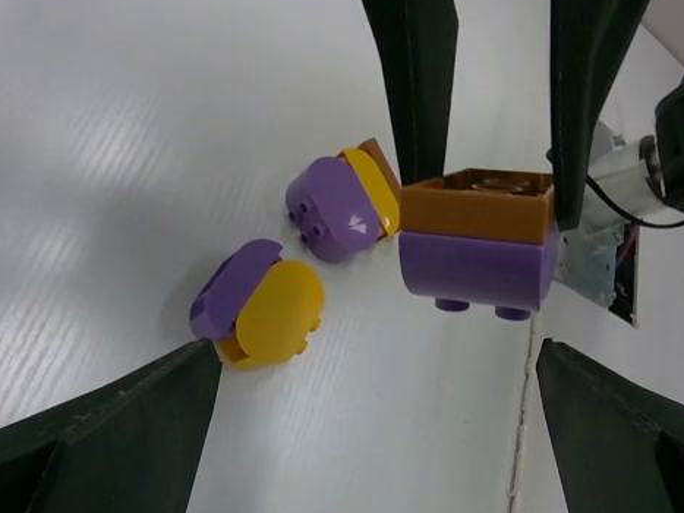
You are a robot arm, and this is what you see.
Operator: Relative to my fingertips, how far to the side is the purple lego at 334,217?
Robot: left: 3.2 centimeters
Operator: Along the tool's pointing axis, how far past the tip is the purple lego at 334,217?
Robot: 17.4 centimeters
